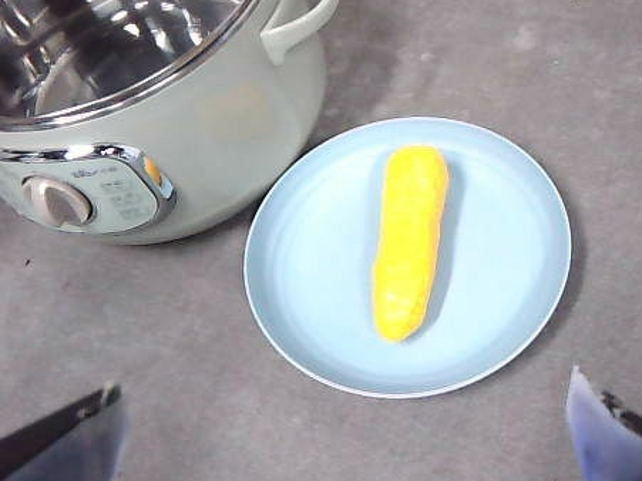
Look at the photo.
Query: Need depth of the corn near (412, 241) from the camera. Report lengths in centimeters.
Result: Maybe 37.4 cm.
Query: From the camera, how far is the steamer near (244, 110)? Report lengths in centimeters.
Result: Depth: 38.5 cm.
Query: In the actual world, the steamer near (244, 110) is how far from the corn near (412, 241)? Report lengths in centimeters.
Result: Around 12.5 cm.
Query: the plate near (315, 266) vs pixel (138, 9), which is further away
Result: Pixel (138, 9), by depth.
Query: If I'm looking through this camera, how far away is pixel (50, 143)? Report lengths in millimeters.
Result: 357 mm, roughly.
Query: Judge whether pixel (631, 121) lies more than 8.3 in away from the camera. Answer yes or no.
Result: yes
